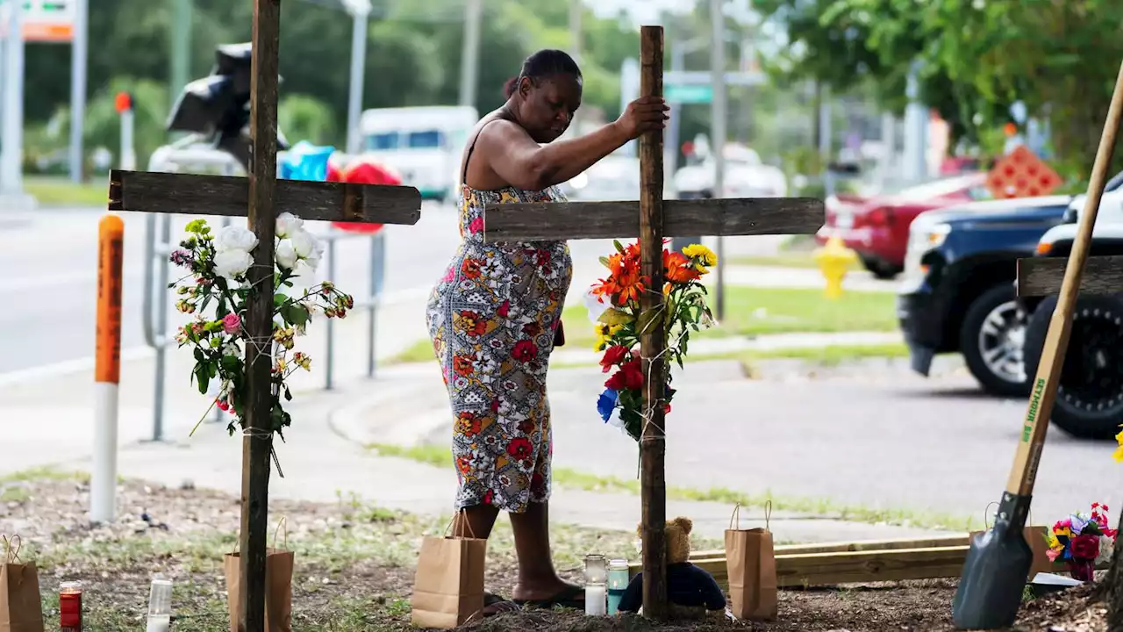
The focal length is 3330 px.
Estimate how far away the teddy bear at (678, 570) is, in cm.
975.0
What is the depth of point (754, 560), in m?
10.134
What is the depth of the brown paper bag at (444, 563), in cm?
995.3
